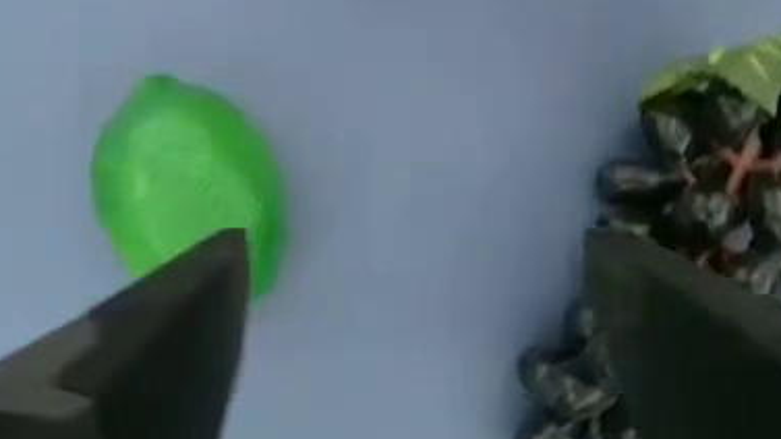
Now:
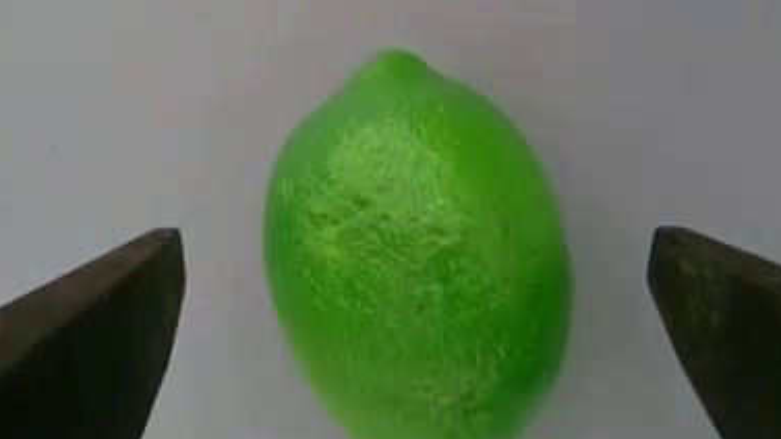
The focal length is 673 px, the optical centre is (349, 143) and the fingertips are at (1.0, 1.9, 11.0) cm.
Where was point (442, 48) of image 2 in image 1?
[186, 62]
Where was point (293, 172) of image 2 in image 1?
[108, 151]
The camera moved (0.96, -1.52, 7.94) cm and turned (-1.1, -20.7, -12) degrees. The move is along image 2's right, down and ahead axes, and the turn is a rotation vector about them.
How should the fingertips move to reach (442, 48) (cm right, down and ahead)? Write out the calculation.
Same point in image 1: (186, 62)
Lens distortion: too large to triangulate
Depth ≈ 14.9 cm
Right of the camera = (x - centre x) × depth / focal length = (442 - 349) × 14.9 / 673 = 2.1 cm
Down from the camera = (y - centre y) × depth / focal length = (48 - 143) × 14.9 / 673 = -2.1 cm
Offset = (right, down, depth) - fingertips = (2.1, -2.1, 14.9) - (1.0, 1.9, 11.0) = (1.1, -4.0, 3.9) cm
Between the fingers? no
